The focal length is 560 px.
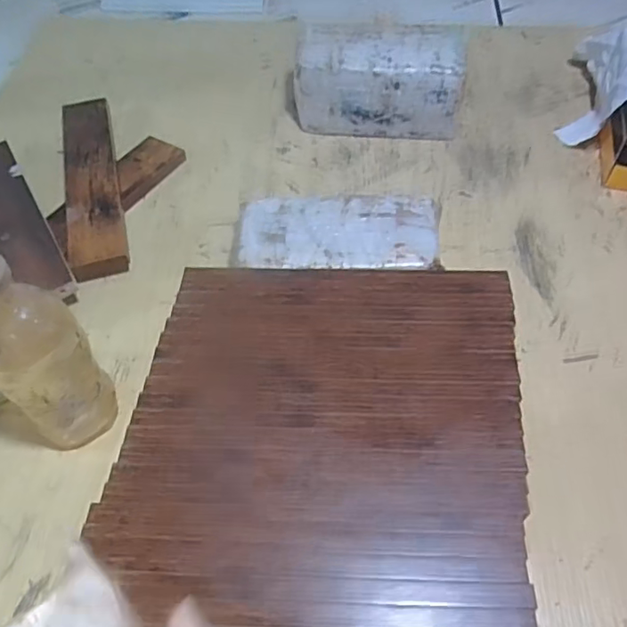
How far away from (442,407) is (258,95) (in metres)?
0.57

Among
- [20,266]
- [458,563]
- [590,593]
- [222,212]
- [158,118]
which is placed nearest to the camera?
[458,563]

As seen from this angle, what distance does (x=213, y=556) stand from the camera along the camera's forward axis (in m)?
0.39

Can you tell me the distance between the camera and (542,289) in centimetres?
60.9

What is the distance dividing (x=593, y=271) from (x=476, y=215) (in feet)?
0.47

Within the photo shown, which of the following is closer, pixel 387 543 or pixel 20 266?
pixel 387 543

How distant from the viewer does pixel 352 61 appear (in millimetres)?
693

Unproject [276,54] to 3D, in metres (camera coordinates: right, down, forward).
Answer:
(-0.058, -0.408, 0.887)

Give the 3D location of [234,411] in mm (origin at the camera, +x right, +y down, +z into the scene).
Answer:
(-63, 78, 453)

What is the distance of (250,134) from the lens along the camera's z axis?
2.509 ft

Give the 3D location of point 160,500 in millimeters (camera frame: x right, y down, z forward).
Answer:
(-112, 138, 414)

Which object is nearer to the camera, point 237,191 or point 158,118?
point 237,191

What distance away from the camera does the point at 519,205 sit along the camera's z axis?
0.68 metres

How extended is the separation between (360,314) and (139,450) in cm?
21.8

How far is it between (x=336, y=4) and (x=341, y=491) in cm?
89.6

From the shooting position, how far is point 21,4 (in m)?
1.01

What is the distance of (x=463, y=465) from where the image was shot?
0.42m

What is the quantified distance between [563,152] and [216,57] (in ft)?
1.79

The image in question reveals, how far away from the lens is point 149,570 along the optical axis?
15.10 inches

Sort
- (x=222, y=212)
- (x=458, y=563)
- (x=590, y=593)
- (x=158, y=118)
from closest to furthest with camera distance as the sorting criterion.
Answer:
(x=458, y=563) → (x=590, y=593) → (x=222, y=212) → (x=158, y=118)

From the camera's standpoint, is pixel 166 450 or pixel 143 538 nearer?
pixel 143 538

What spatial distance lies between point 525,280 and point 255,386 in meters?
0.33

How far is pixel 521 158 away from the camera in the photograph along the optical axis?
73.2 centimetres
